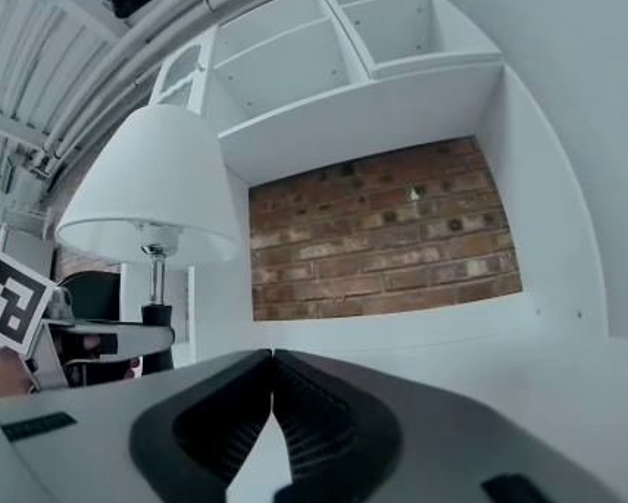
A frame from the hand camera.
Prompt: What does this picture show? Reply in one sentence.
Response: A wide-angle view from behind a gripper shows a lamp with a white shade beside a white shelving unit, with a brick wall visible through its opening.

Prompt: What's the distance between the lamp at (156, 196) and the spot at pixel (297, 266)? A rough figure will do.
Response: The lamp at (156, 196) and the spot at pixel (297, 266) sit about 54cm from each other.

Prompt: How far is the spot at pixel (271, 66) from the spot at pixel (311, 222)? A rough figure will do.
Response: Taking depth into account, the spot at pixel (271, 66) and the spot at pixel (311, 222) are 51cm apart.

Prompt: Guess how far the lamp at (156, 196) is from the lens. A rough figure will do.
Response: Seen from the camera, the lamp at (156, 196) lies at a depth of 14cm.

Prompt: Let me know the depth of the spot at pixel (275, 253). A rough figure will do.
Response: The depth of the spot at pixel (275, 253) is 69cm.

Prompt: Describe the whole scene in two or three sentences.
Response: A dark gripper with ribbed inner surfaces is at the bottom of the view, facing a white shelving unit with a reddish-brown brick wall visible through its open middle. A lamp with a white shade stands on the left, with part of a black-and-white square marker near the left edge. Pipes and a ribbed ceiling can be seen at the upper left.

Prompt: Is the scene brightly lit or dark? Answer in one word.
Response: Bright

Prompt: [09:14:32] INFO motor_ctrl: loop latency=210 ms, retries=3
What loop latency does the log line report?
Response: 210 ms

